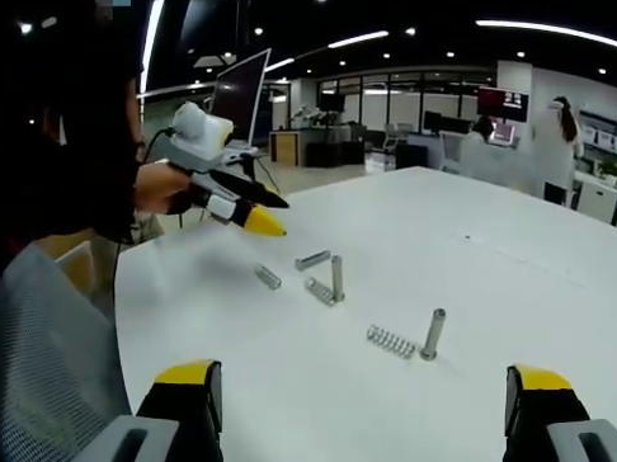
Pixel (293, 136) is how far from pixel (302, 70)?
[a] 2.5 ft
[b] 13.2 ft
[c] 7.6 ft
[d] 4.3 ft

c

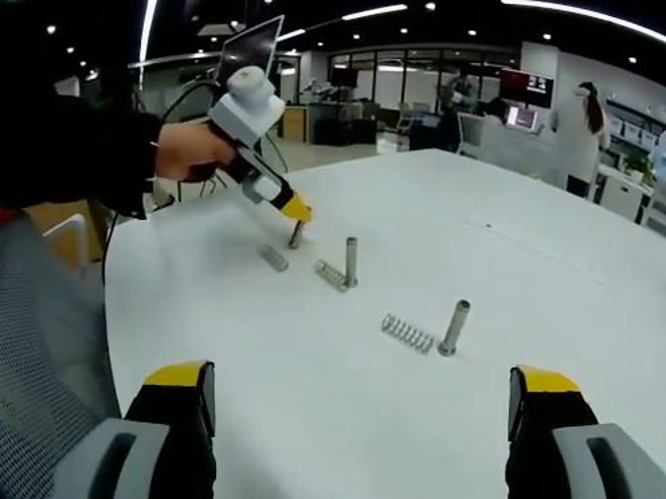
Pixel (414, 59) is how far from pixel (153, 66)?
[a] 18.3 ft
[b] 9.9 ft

a

